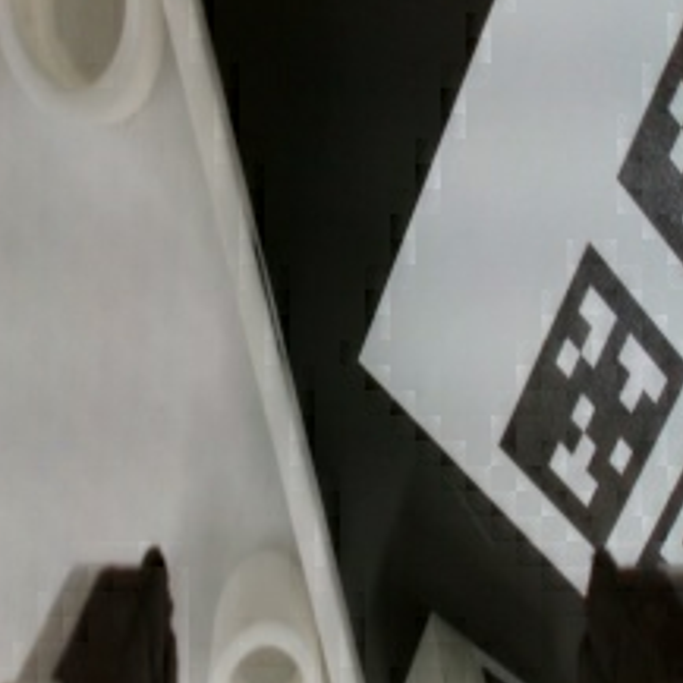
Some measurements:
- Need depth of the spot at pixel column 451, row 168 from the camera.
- 15.9 cm
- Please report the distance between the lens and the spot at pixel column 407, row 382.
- 17.1 cm
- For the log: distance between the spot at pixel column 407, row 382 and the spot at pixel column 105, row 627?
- 11.5 cm
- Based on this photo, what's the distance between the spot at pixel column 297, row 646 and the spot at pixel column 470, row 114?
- 10.3 cm
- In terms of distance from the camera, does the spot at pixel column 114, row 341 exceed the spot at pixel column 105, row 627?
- yes
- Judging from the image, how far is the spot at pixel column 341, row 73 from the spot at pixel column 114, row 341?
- 8.1 cm
